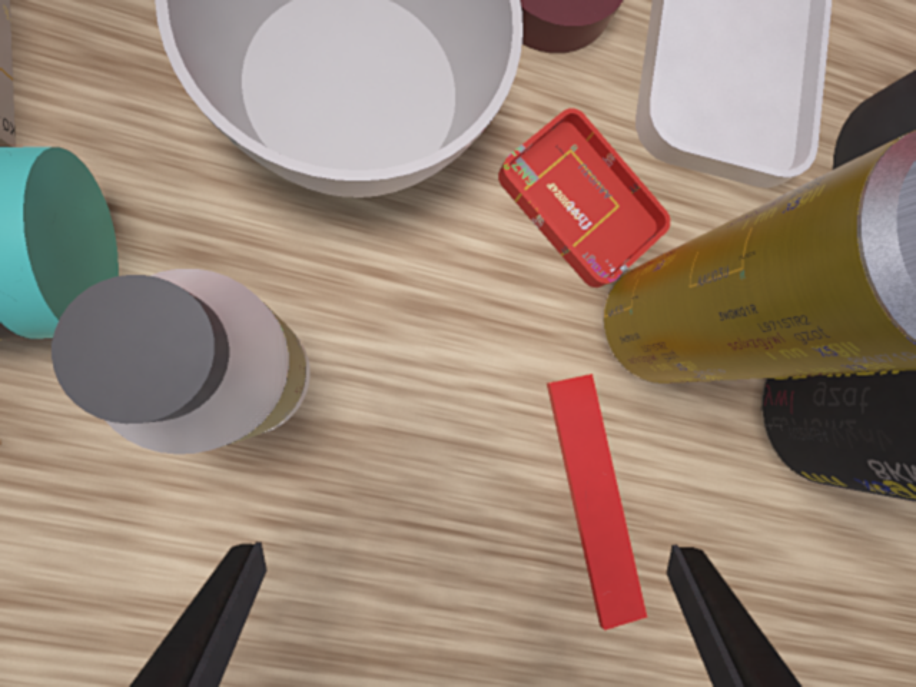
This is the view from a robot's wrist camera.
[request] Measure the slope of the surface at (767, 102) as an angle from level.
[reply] ~0°
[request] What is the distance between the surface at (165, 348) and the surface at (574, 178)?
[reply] ~0.188 m
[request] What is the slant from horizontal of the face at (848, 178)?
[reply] ~89°
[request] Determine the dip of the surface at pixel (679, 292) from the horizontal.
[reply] ~90°
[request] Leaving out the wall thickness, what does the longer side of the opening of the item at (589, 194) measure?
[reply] ~0.064 m
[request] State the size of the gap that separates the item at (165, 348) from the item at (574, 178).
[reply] ~0.107 m
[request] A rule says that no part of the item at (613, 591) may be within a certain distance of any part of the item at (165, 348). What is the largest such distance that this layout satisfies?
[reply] ~0.097 m
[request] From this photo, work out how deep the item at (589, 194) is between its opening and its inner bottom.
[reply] ~0.008 m
